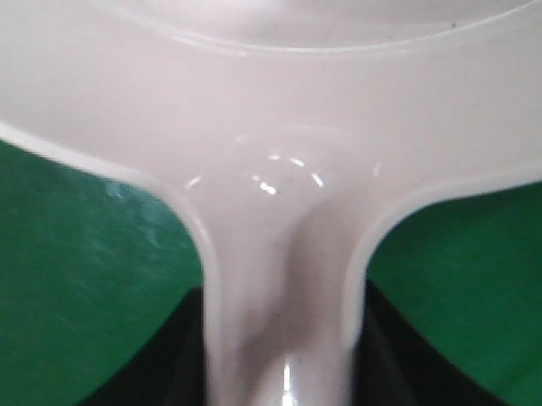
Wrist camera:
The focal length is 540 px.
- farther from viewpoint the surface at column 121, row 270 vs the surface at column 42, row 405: the surface at column 42, row 405
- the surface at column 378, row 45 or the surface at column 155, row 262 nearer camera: the surface at column 378, row 45
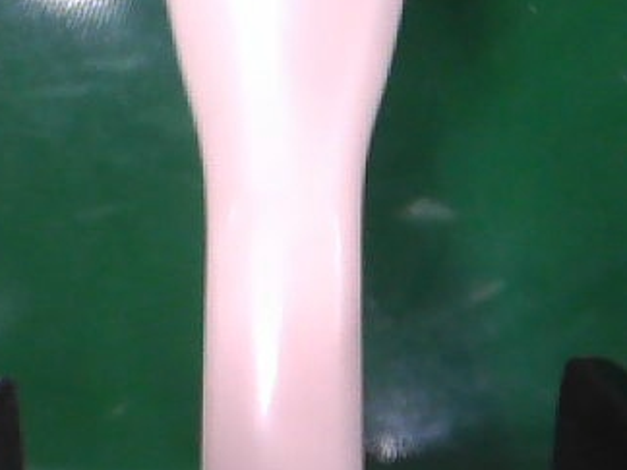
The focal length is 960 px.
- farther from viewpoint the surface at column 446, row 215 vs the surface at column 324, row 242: the surface at column 446, row 215
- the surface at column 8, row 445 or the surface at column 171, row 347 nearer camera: the surface at column 8, row 445
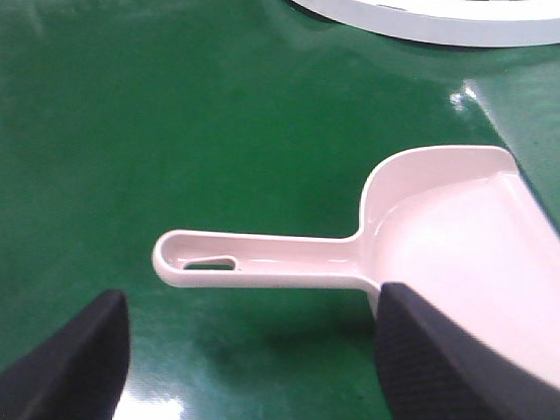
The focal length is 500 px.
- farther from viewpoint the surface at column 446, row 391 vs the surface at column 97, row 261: the surface at column 97, row 261
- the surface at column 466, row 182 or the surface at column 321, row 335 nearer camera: the surface at column 321, row 335
